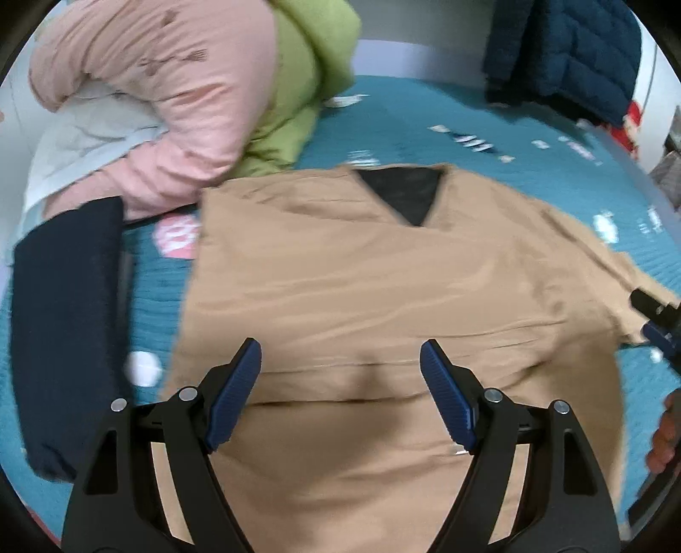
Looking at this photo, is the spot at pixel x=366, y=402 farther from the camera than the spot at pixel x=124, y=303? nope
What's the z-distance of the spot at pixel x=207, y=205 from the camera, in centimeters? ~24.2 centimetres
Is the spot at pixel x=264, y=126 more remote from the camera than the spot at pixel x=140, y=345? yep
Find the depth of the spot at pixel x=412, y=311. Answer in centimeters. ~19.9 centimetres
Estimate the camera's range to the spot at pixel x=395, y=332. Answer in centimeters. ~18.8 centimetres
